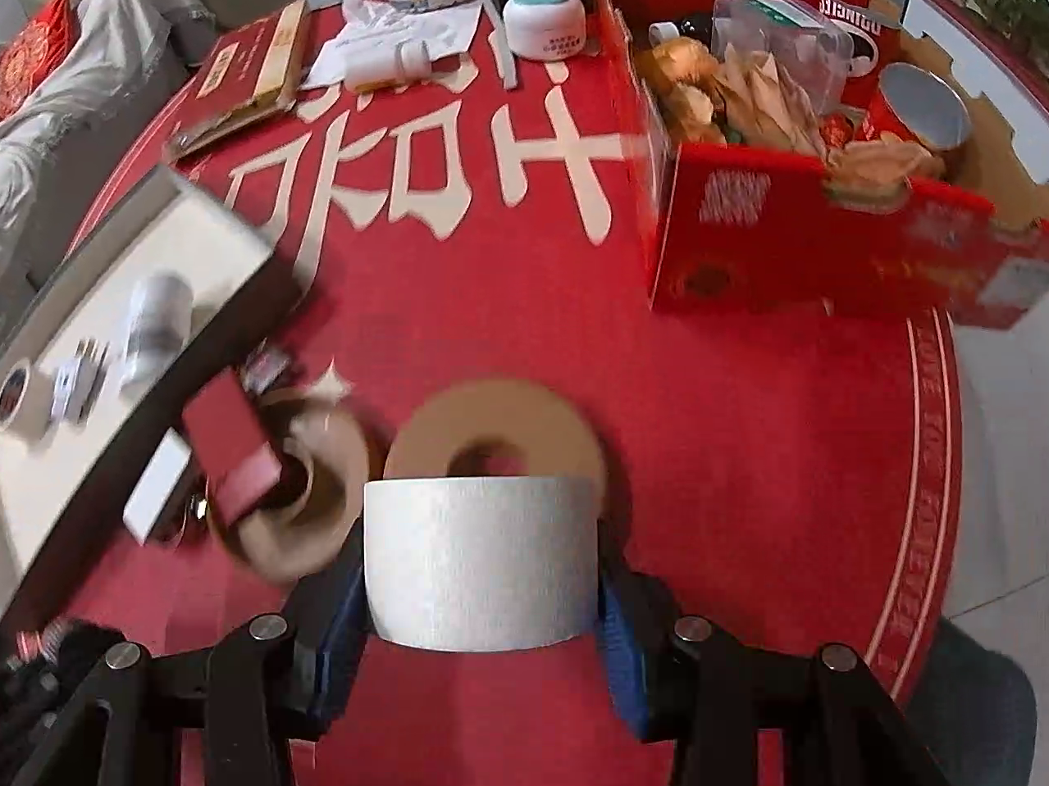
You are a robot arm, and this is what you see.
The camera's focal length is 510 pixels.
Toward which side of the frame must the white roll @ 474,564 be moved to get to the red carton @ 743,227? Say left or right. right
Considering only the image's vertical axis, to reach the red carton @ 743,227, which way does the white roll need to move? up
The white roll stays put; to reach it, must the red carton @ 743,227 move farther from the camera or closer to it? closer
